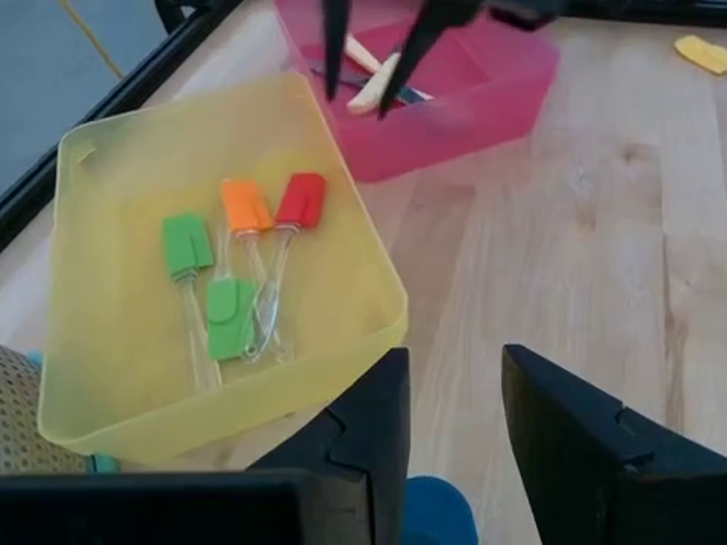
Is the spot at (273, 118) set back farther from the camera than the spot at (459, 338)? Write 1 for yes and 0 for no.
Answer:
1
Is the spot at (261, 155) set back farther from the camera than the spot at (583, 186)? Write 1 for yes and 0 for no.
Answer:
1
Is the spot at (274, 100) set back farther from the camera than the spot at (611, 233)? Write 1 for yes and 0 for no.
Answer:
1
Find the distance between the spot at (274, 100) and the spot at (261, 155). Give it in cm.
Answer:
4.9 centimetres
